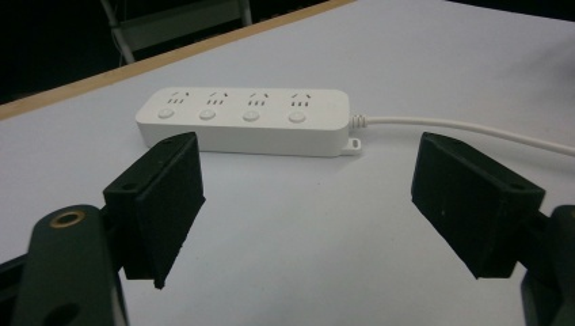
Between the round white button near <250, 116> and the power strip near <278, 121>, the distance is 2.7 cm.
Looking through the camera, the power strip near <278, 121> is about 26.0 cm away.
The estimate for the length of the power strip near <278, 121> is 19.6 cm.
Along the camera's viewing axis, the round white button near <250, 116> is 26.6 cm out.
